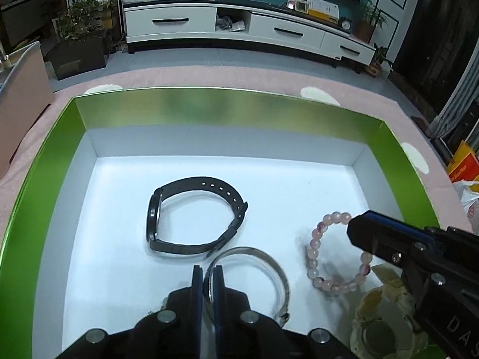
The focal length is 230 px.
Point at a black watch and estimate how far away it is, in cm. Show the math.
Location: (211, 184)
Edges: (147, 215), (244, 215)
Apparent size = 244 - 147 = 97 px
Actual size ~ 6.6 cm
Depth = focal length * actual size / apparent size = 230 * 6.6 / 97 = 15.6 cm
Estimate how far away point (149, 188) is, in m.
0.19
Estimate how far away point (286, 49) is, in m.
1.35
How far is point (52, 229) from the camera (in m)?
0.13
